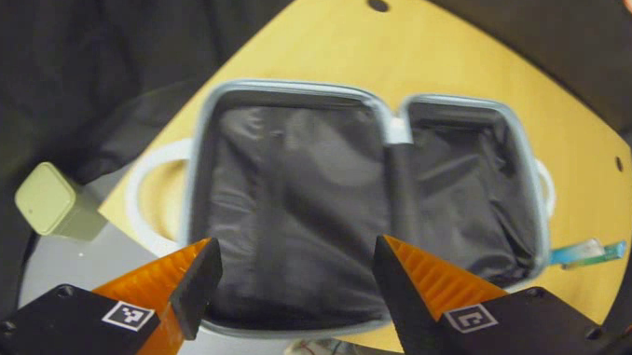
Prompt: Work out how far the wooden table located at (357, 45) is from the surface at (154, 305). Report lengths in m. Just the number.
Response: 0.510

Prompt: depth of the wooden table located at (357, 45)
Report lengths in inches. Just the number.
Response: 18.4

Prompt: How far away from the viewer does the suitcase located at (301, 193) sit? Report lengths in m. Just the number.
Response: 0.308

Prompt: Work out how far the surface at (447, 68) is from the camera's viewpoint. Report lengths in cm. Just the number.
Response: 49.3

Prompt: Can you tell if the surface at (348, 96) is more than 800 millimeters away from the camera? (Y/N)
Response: N

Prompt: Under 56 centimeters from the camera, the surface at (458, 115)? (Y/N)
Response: Y

